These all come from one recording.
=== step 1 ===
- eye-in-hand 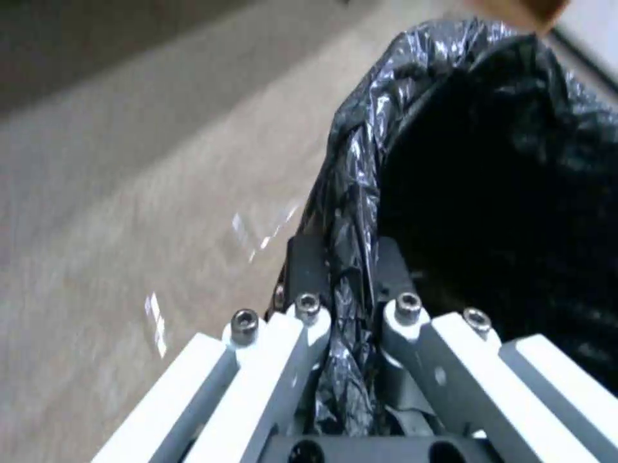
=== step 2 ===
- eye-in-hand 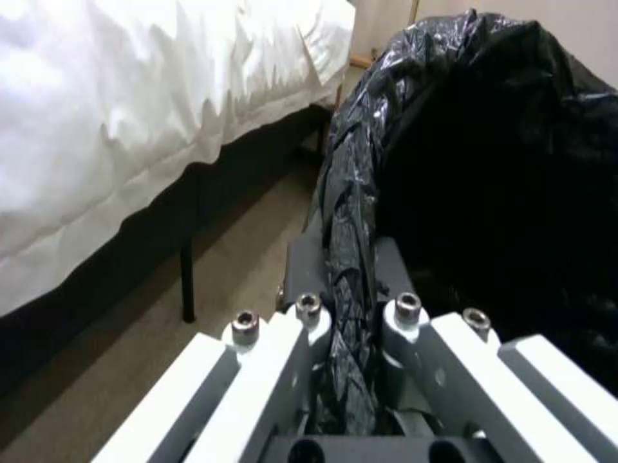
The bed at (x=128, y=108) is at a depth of 33 centimetres.
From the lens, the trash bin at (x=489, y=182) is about 19 centimetres away.
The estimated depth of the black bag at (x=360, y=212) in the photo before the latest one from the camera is 11 centimetres.
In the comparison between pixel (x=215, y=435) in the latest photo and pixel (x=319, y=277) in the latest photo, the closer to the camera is pixel (x=215, y=435) in the latest photo.
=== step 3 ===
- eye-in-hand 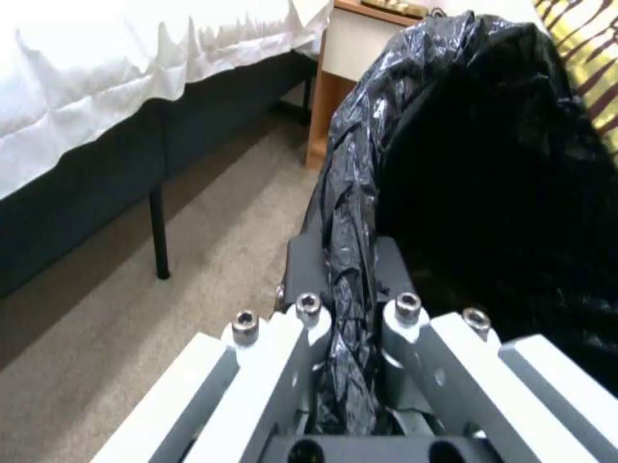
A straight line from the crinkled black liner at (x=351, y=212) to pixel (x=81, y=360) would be 62 centimetres long.
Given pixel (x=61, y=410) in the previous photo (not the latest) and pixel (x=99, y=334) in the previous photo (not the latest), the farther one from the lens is pixel (x=99, y=334) in the previous photo (not the latest).
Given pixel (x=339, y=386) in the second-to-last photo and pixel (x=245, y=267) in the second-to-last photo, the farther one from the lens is pixel (x=245, y=267) in the second-to-last photo.
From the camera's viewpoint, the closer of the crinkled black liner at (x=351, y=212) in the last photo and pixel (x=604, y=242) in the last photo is the crinkled black liner at (x=351, y=212) in the last photo.
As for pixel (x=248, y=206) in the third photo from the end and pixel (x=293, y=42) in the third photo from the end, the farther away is pixel (x=293, y=42) in the third photo from the end.
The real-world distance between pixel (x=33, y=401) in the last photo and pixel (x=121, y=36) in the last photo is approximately 45 centimetres.
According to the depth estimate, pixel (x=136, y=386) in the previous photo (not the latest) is 59 centimetres from the camera.
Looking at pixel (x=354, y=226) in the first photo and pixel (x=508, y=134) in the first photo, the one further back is pixel (x=508, y=134) in the first photo.
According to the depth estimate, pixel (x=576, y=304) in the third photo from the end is 19 centimetres from the camera.
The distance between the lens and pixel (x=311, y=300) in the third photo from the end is 10 centimetres.
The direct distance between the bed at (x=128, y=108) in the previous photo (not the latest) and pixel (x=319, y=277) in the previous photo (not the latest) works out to 32 centimetres.
